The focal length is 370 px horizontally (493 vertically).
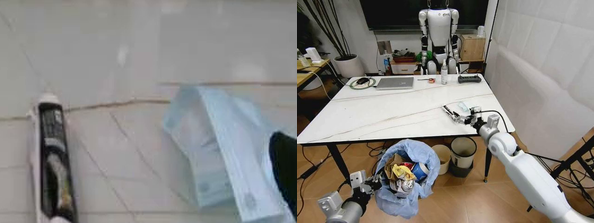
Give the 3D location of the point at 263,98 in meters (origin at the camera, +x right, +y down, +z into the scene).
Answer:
(0.115, -0.009, 0.406)

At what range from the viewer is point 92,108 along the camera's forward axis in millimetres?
382

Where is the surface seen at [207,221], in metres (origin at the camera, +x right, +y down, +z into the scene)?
(0.043, 0.062, 0.286)

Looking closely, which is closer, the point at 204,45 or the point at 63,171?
the point at 63,171

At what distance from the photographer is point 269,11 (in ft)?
1.850

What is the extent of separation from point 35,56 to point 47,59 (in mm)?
19

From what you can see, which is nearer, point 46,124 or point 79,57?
point 46,124

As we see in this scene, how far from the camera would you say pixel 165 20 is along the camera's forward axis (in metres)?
0.534

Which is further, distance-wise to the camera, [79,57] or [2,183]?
[79,57]

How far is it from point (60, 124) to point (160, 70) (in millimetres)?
160

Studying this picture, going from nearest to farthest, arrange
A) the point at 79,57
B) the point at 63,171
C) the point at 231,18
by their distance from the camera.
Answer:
the point at 63,171 → the point at 79,57 → the point at 231,18

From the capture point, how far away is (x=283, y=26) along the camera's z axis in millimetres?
528

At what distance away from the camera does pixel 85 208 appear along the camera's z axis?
0.933 ft

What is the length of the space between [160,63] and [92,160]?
0.159 metres

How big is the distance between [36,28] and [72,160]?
0.242 meters

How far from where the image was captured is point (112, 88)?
1.340 ft

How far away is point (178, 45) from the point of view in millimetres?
483

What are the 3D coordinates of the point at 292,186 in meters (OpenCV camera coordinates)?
(0.041, 0.016, 0.115)

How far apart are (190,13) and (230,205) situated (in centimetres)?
30.4

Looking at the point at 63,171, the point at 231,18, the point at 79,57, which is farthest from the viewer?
the point at 231,18

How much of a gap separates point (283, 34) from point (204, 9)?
112 mm

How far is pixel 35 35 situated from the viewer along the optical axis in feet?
1.622

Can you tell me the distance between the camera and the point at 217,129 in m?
0.269
